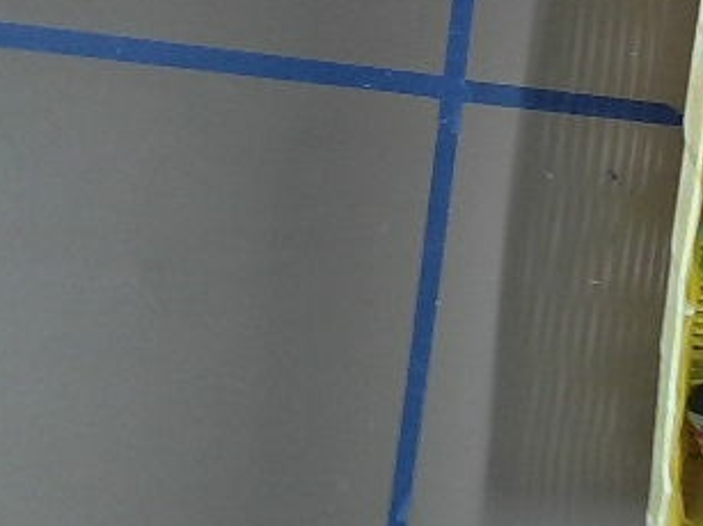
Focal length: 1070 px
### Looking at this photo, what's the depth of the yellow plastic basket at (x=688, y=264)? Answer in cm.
42.3cm.

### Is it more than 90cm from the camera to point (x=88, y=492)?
Nope.

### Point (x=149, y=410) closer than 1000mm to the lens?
Yep.

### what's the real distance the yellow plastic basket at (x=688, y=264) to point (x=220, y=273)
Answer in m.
0.202m.

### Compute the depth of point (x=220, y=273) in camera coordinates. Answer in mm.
480mm.

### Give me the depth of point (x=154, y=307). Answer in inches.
18.9in.

